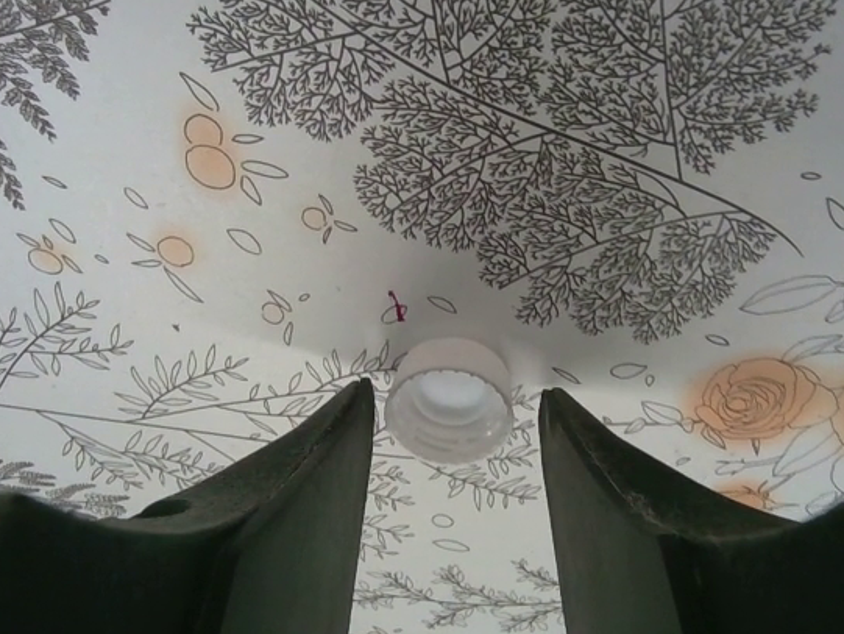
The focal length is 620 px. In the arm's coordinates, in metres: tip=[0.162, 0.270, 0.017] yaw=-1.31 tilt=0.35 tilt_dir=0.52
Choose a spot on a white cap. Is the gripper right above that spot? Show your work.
White cap: at (451, 398)
Going straight down, the gripper lands at: (456, 395)
Offset right in the picture ~ -0.001 m
Offset up in the picture ~ -0.001 m
Picture right, in the arm's axes = (cos(yaw), sin(yaw)) = (cos(-1.31), sin(-1.31)) = (0.258, -0.966)
Picture up, in the arm's axes = (-sin(yaw), cos(yaw)) = (0.966, 0.258)
Move = offset right * picture right + offset up * picture up = -0.001 * (0.258, -0.966) + (-0.001) * (0.966, 0.258) = (-0.001, 0.001) m
New position = tip + move = (0.162, 0.270) + (-0.001, 0.001) = (0.161, 0.271) m
Distance to move = sqrt((-0.001)**2 + 0.001**2) = 0.001 m
Lined up (within 0.02 m)? 0.001 < 0.02, so yes
